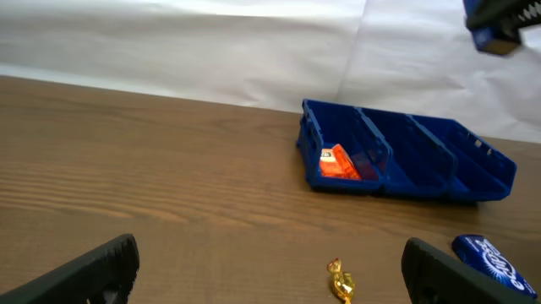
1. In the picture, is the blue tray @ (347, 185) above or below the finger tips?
above
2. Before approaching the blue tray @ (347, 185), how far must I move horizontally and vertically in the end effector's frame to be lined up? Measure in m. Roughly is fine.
right by 0.10 meters, down by 0.14 meters
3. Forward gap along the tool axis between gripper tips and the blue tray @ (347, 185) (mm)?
257 millimeters
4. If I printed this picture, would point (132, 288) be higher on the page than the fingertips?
no
